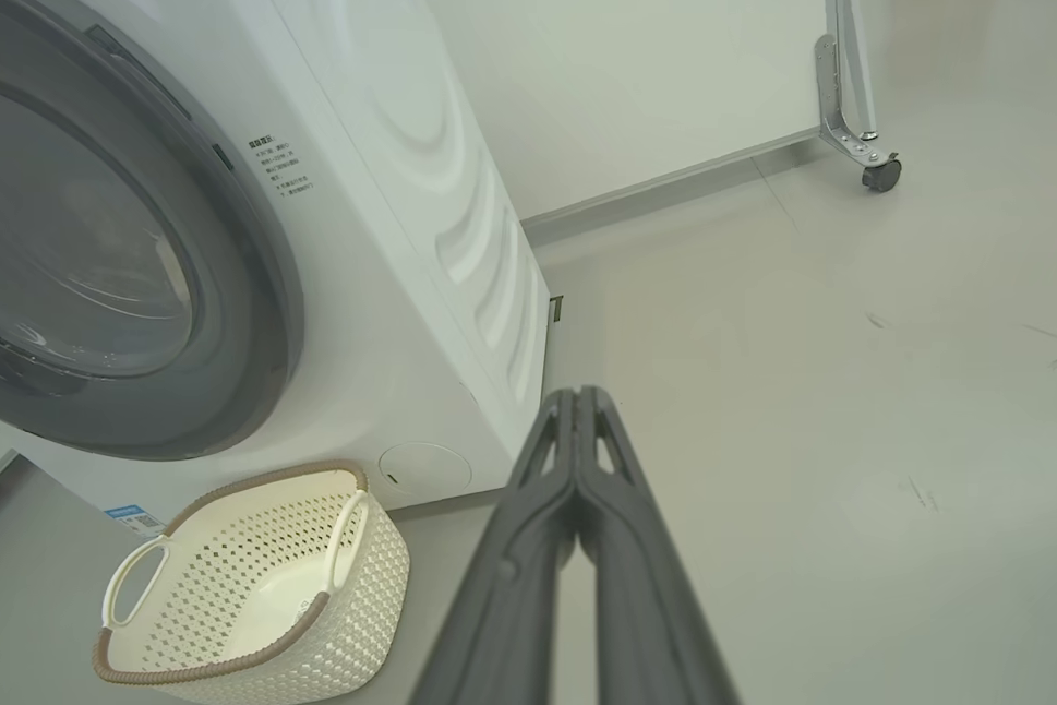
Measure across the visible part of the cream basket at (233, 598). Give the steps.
Physical span ~ 30.4 cm
Endpoints: (103, 627), (408, 561)
Span in pixels = sqrt((408 - 103)**2 + (627 - 561)**2) = 312 px
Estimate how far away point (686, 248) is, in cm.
99.5
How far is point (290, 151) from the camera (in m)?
0.393
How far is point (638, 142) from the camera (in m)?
1.048
